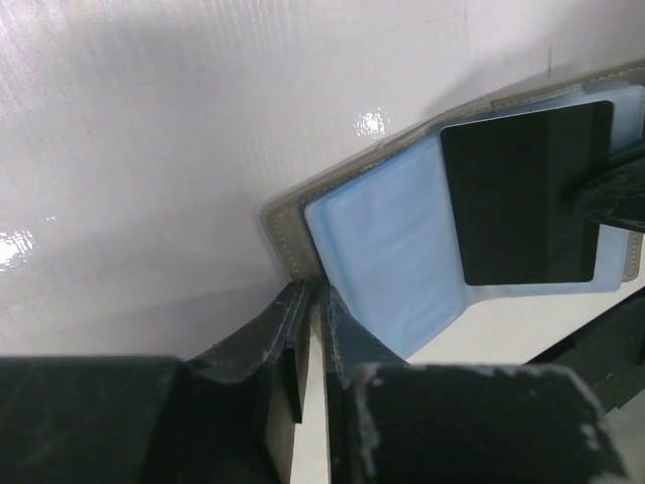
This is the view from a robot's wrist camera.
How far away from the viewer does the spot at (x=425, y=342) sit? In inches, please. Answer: 7.2 in
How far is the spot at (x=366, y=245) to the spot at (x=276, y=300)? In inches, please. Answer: 1.7 in
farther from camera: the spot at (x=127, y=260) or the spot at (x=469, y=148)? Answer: the spot at (x=469, y=148)
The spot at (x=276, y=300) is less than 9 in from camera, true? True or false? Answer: true
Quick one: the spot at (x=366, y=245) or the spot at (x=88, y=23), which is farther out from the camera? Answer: the spot at (x=366, y=245)
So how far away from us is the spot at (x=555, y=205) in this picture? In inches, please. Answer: 5.9 in
